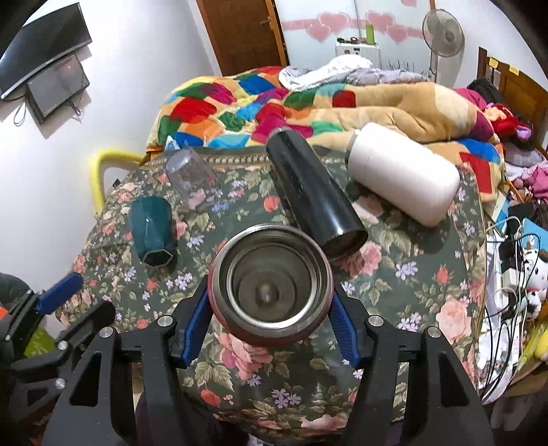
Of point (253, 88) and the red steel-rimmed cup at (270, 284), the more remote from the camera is point (253, 88).
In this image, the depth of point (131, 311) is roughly 0.246 m.
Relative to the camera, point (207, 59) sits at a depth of 1.978 m.
